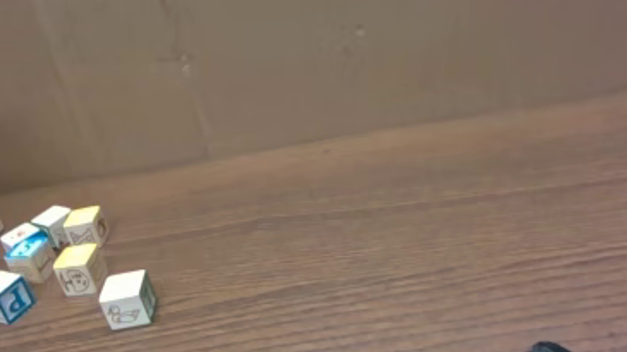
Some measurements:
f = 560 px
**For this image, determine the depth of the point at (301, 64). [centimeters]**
60.2 cm

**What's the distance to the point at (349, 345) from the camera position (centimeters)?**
35.3 cm

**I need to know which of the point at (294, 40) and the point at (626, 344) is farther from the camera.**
the point at (294, 40)

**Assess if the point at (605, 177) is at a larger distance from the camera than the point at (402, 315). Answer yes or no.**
yes

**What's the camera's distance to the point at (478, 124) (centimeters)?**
60.2 cm

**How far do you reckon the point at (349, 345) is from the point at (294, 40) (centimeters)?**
34.8 cm

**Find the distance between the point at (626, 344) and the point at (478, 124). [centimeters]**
31.6 cm

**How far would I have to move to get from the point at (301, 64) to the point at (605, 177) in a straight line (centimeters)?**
30.4 cm

